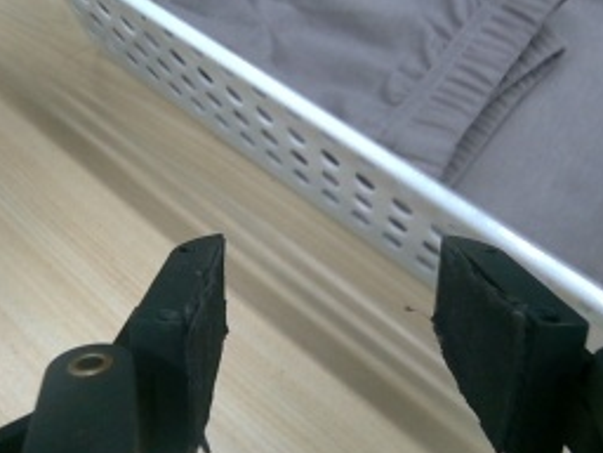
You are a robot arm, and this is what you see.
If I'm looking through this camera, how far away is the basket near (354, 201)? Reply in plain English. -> Roughly 0.186 metres from the viewpoint.
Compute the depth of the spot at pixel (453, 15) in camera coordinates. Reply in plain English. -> The spot at pixel (453, 15) sits about 0.237 metres away.
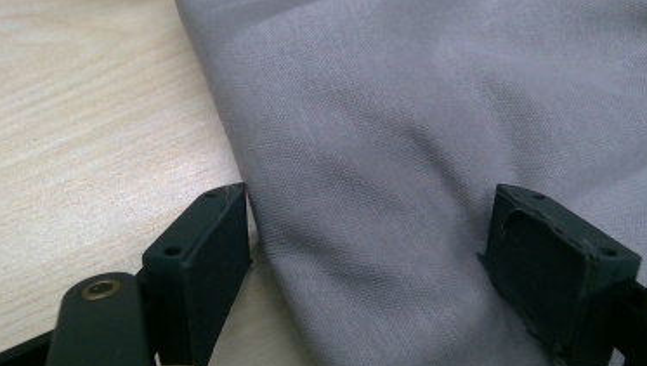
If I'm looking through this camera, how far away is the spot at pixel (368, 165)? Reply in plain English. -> Roughly 0.093 metres from the viewpoint.
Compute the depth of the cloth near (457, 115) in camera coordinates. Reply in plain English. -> The cloth near (457, 115) sits about 0.102 metres away.
